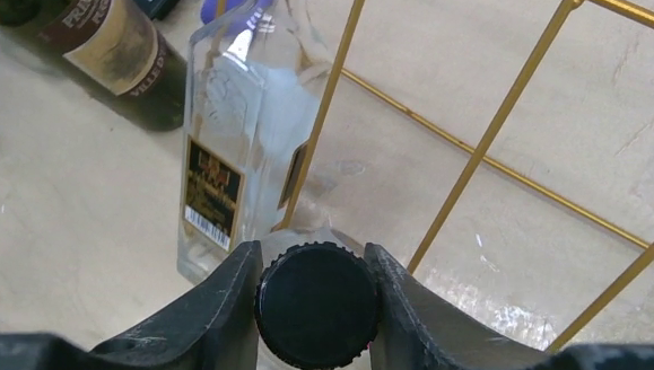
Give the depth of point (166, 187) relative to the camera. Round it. about 43 cm
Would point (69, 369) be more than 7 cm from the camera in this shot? nope
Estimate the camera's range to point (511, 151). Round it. about 38 cm
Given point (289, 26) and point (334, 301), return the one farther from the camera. point (289, 26)
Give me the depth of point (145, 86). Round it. about 37 cm
